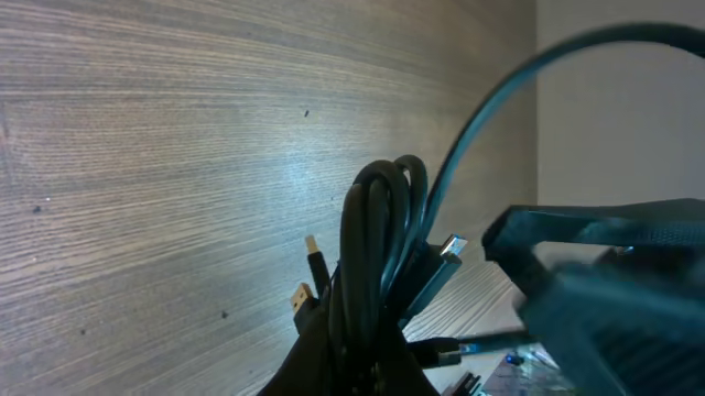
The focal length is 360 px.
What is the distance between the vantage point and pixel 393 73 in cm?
41.8

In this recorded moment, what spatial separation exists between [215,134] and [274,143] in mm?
53

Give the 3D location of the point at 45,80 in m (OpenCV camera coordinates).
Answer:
(-0.167, -0.064, 0.192)

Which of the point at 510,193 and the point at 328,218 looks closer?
the point at 328,218

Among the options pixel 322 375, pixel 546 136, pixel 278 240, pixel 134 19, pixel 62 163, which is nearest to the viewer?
pixel 322 375

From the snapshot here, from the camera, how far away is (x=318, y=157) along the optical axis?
1.113ft

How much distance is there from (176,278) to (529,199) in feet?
2.526

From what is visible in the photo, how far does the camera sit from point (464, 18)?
54.1 centimetres

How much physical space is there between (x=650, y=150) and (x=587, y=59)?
0.224m

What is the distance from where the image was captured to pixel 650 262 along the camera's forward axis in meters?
0.121

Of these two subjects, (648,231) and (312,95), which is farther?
(312,95)

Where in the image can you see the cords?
(375, 242)

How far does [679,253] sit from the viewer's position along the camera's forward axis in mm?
115

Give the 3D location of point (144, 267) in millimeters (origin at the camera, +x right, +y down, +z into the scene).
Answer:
(-136, 45, 232)

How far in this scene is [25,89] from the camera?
0.186m

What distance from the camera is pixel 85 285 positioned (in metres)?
0.208

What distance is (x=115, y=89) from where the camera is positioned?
0.215 meters

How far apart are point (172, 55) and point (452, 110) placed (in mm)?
394
